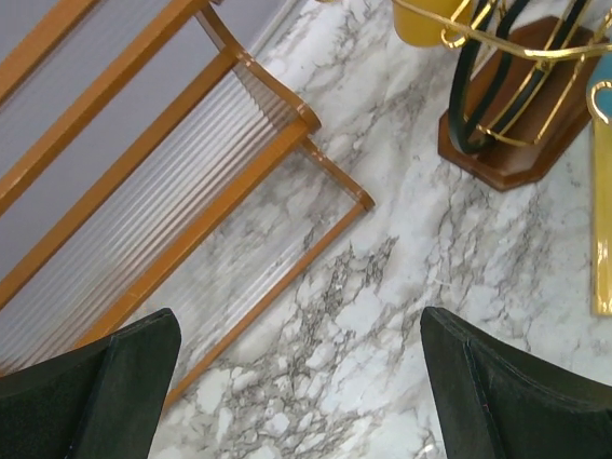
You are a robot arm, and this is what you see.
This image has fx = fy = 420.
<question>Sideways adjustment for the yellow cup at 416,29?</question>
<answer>Estimate: 0.105 metres right.</answer>
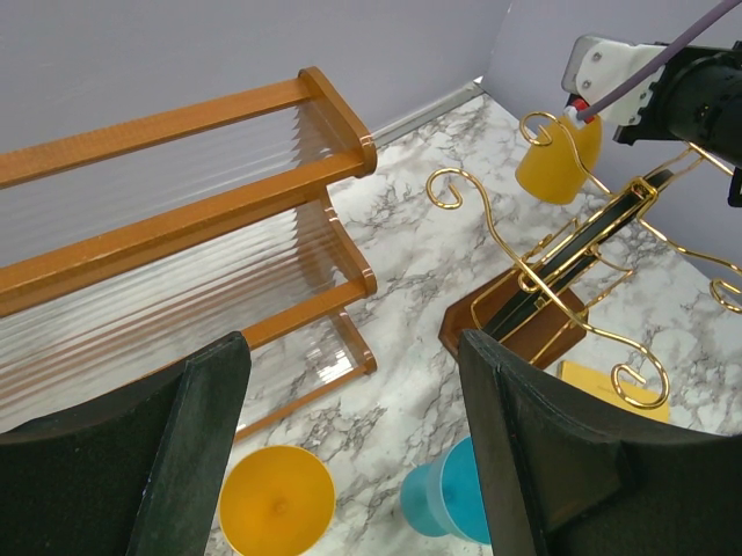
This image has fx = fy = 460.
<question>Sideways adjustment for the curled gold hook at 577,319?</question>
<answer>Estimate: 0.166 metres right.</answer>
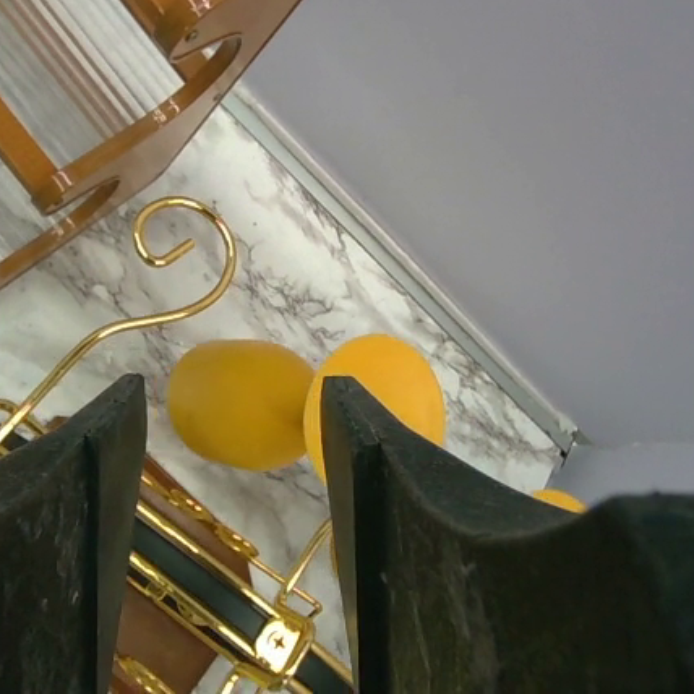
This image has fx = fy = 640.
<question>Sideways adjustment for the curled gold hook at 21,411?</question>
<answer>Estimate: 0.081 metres left.</answer>
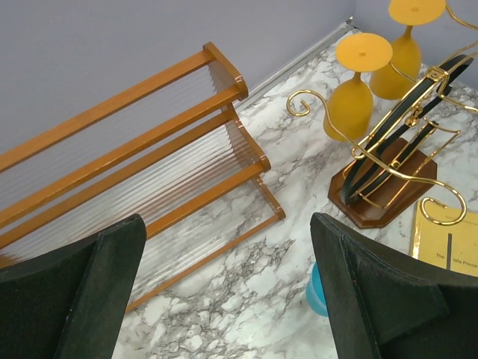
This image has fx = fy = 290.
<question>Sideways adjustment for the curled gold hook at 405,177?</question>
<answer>Estimate: 0.193 metres right.</answer>
